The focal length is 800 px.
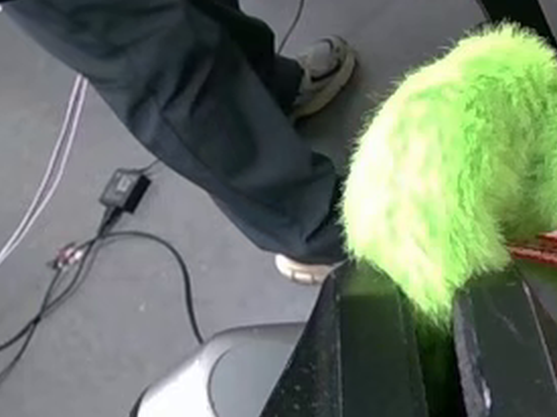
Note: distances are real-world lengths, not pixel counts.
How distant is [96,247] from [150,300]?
0.198 metres

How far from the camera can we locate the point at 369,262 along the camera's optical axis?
8.7cm

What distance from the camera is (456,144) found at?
0.282ft

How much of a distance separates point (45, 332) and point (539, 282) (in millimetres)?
1494

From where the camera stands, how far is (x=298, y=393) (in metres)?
0.072

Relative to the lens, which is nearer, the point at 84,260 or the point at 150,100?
the point at 150,100

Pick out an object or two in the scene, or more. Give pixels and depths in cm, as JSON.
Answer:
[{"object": "green charm", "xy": [547, 189], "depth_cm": 9.8}]

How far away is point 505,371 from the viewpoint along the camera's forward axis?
0.069 metres

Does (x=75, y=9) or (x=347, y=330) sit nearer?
(x=347, y=330)

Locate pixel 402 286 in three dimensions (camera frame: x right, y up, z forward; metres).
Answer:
(0.013, -0.008, 0.082)

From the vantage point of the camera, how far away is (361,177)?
3.61 inches

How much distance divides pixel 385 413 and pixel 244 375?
30.1cm

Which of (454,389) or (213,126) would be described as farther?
(213,126)

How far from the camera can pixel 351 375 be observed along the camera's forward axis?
6.9 cm

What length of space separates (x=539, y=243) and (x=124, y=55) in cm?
81.8

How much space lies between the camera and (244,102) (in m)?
1.006

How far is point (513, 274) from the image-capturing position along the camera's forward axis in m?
0.081

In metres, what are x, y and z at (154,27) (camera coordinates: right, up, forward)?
(-0.132, 0.196, 0.870)
